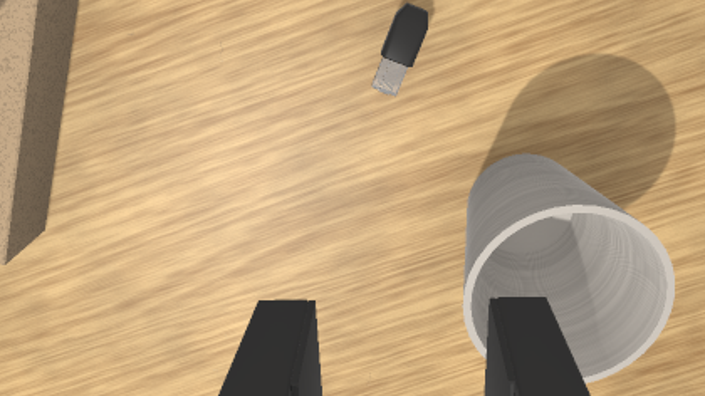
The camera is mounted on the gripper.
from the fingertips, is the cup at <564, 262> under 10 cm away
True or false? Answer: False
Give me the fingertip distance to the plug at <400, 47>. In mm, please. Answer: 165 mm
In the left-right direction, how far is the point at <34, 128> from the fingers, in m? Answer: 0.16 m to the left
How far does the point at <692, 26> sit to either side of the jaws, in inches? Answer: 5 in to the right
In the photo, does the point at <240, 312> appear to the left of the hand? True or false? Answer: True
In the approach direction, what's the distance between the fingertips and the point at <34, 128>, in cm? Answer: 15 cm
